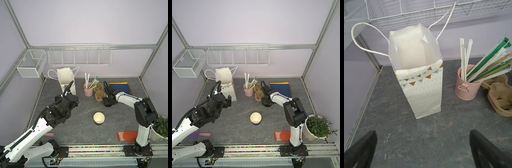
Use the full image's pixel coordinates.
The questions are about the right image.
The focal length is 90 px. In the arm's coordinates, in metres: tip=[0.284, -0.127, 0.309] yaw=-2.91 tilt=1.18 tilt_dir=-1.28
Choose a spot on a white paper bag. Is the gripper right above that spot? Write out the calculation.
White paper bag: pixel (415, 73)
Spot straight below the gripper: (432, 160)
Error right in the image: about -0.015 m
Error up in the image: about 0.131 m
Image right, in the arm's axes = (cos(yaw), sin(yaw)) = (cos(-2.91), sin(-2.91)) = (-0.973, -0.230)
Image up, in the arm's axes = (-sin(yaw), cos(yaw)) = (0.230, -0.973)
Move = error right * image right + error up * image up = -0.015 * (-0.973, -0.230) + 0.131 * (0.230, -0.973) = (0.045, -0.124) m
New position = tip + move = (0.284, -0.127) + (0.045, -0.124) = (0.329, -0.251) m
Distance to move = sqrt(0.045^2 + (-0.124)^2) = 0.132 m
Lined up (within 0.02 m)? 0.132 >= 0.02, so no
